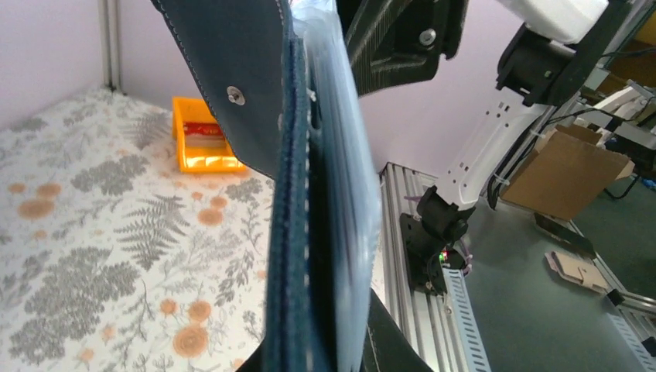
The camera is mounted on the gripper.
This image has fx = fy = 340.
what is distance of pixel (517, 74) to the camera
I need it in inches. Somewhere near 17.3 inches.
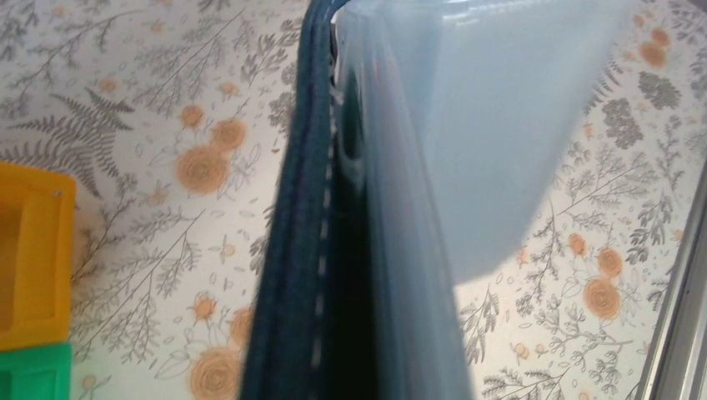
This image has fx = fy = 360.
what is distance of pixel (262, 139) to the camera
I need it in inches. Somewhere near 13.4 inches.
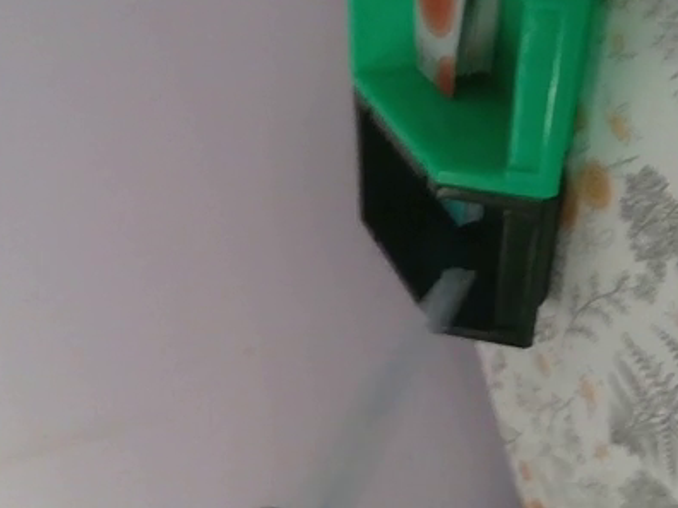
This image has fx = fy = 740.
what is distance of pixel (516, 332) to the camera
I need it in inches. Somewhere near 18.6 inches.
